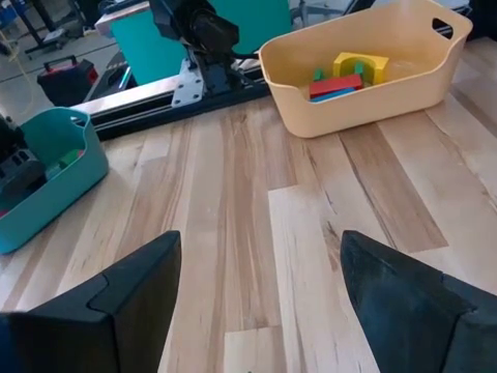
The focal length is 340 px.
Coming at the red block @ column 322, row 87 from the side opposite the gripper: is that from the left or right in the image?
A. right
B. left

A

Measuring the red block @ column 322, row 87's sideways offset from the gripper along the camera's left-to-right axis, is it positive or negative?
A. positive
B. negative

A

